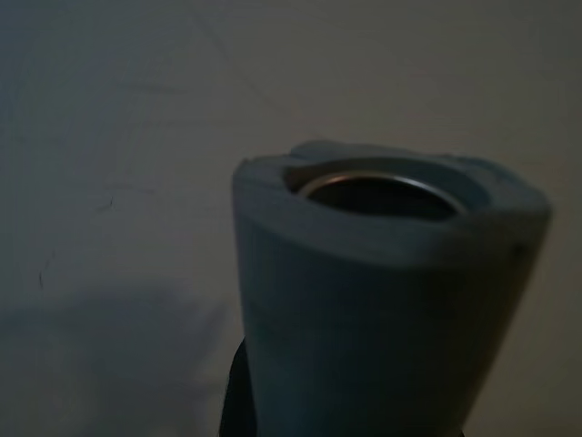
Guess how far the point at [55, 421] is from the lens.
around 33.0 cm

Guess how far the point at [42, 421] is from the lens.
around 32.9 cm

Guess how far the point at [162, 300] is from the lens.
around 26.4 cm

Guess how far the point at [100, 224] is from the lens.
around 22.9 cm

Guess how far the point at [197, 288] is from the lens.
around 26.0 cm

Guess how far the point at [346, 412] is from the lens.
around 9.0 cm

